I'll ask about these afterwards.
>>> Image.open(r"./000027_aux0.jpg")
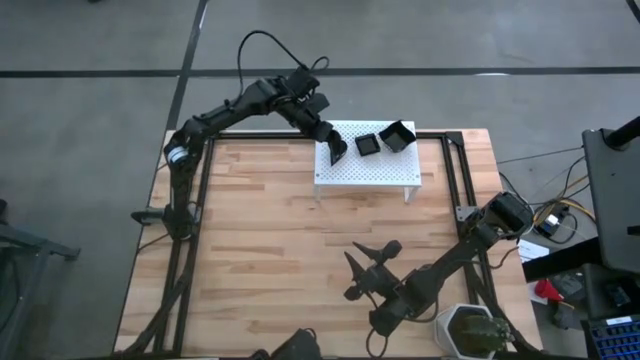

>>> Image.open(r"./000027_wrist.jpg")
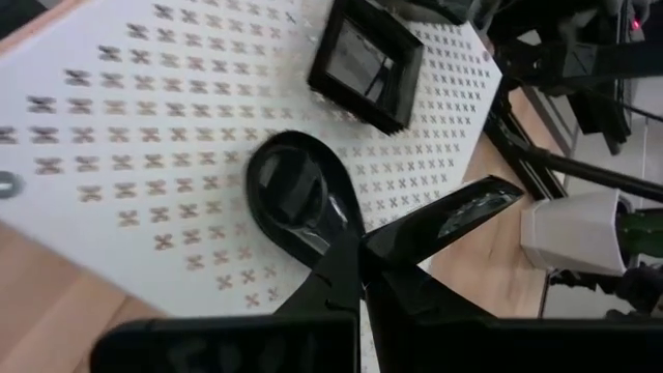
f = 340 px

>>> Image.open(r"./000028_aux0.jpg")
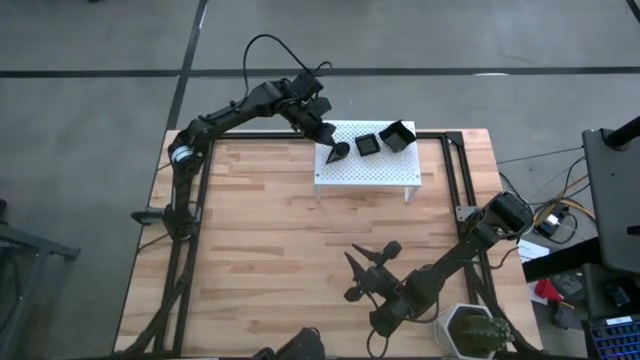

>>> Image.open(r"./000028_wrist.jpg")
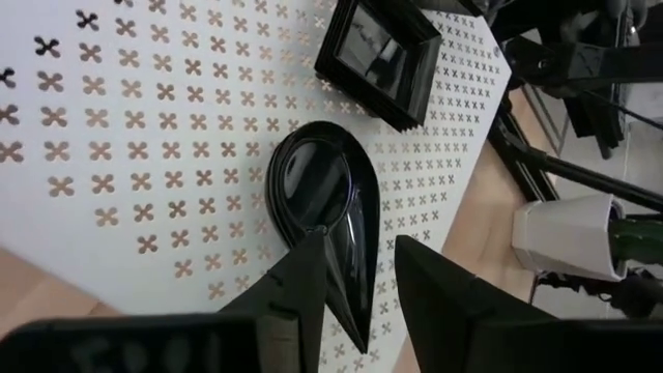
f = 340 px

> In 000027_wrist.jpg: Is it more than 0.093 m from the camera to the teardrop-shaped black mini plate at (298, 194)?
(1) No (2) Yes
2
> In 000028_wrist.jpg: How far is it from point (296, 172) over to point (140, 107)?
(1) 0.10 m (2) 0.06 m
2
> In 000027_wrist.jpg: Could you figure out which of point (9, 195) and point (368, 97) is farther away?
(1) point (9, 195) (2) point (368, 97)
2
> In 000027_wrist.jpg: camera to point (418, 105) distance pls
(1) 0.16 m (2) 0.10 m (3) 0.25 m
3
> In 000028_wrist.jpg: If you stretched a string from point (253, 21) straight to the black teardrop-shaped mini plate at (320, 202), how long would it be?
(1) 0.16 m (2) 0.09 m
2
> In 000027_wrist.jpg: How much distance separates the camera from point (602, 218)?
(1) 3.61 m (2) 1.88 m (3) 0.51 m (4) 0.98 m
3
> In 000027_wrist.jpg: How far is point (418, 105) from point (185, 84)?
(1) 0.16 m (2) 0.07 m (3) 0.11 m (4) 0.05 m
1
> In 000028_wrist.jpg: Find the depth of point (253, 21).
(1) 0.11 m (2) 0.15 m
2
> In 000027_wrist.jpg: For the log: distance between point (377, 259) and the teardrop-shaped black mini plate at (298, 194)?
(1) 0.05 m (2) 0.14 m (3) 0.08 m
3
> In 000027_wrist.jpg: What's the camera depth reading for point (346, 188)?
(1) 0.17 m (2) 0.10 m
1
